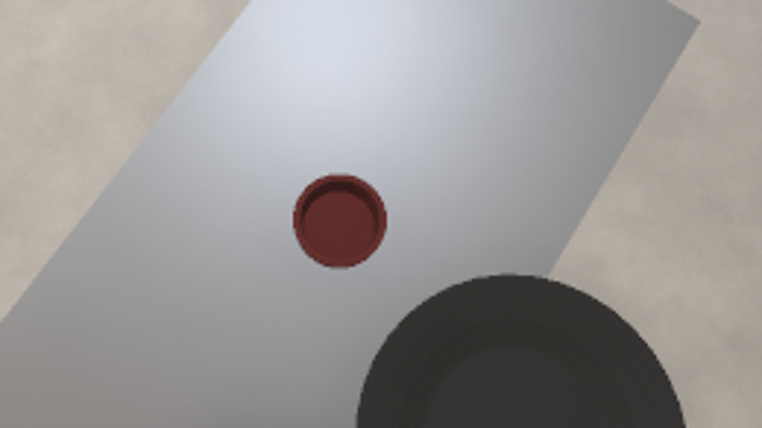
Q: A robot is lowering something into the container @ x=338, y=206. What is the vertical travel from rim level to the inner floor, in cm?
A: 1.8 cm.
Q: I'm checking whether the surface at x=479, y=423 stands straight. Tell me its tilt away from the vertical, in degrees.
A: 90 degrees.
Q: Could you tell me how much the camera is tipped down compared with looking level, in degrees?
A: 77 degrees.
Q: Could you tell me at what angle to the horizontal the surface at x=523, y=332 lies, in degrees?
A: 26 degrees.
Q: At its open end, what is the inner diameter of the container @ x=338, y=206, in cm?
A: 3.9 cm.
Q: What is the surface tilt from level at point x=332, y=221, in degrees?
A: 0 degrees.
